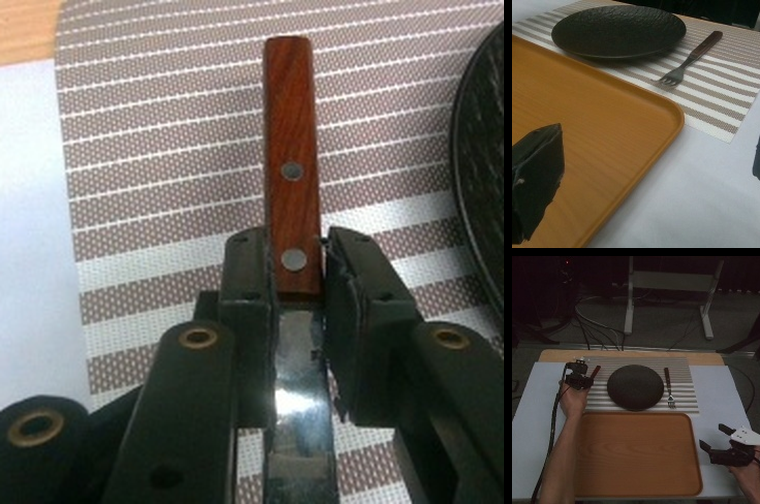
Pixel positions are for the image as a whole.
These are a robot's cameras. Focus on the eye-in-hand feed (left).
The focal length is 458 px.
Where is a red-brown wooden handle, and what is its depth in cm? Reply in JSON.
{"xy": [288, 126], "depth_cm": 11.9}
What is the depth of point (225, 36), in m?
0.201
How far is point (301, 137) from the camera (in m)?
0.117
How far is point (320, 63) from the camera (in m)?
0.196
